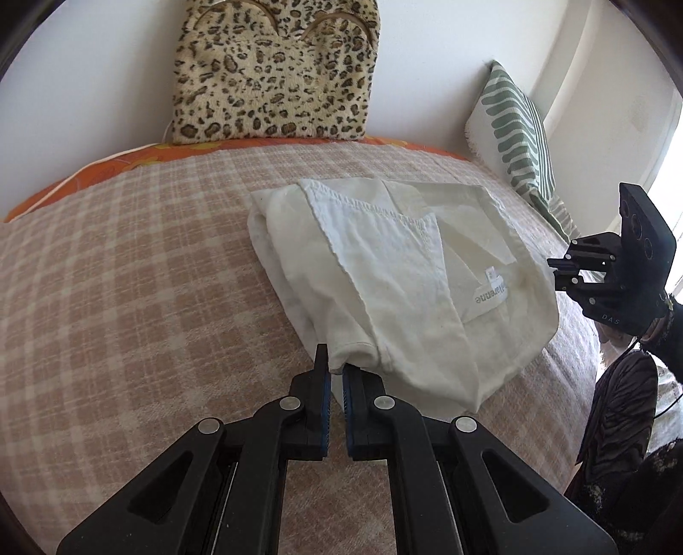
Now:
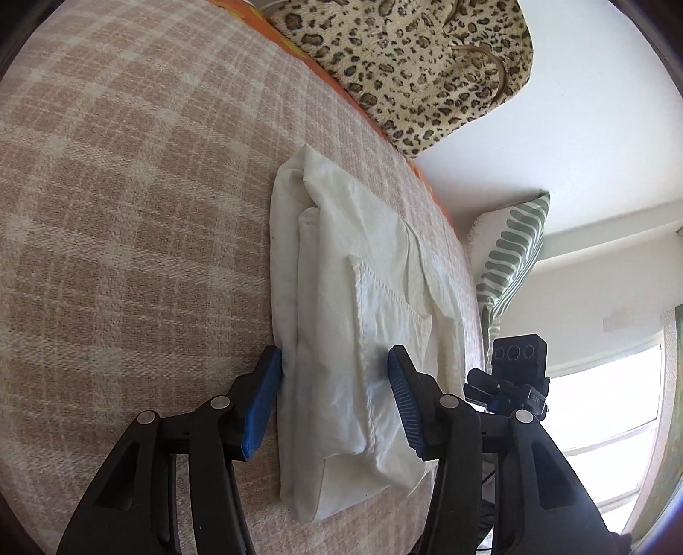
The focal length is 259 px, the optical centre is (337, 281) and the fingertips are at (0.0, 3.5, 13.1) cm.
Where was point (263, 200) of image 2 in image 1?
[246, 258]
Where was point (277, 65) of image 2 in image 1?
[202, 170]
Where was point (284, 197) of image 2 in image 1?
[256, 234]
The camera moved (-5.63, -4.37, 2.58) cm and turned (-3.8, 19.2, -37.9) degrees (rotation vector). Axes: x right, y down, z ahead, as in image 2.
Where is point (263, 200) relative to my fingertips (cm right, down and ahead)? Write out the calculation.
In image 1: (246, 258)
Lens distortion: small
Without the rotation = (246, 258) rotated by (3.8, -19.2, 37.9) degrees = (185, 143)
Shift in x = 185 - 263 = -78 px
Pixels from centre = 185 - 337 = -152 px
Depth = (focal length * move right - pixels from centre * move ahead) / shift = (259 * (-5.63) - (-152) * 2.58) / (-78) = (-1458.17 - (-392.16)) / (-78) = -1066.01 / (-78) = 13.7 cm
Right of the camera ~ -4.2 cm
Down from the camera ~ -4.6 cm
Offset = (right, down, depth) - fingertips = (-4.2, -4.6, 13.7) - (0.0, 3.5, 13.1) = (-4.2, -8.1, 0.6) cm
Would closing now pinch that exact spot? no
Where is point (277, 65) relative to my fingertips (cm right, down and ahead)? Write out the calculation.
In image 1: (202, 170)
Lens distortion: too large to triangulate
Estimated depth ~ 17.3 cm
Right of the camera ~ -5.6 cm
Down from the camera ~ -19.9 cm
Offset = (right, down, depth) - fingertips = (-5.6, -19.9, 17.3) - (0.0, 3.5, 13.1) = (-5.6, -23.4, 4.2) cm
Would closing now pinch that exact spot? no
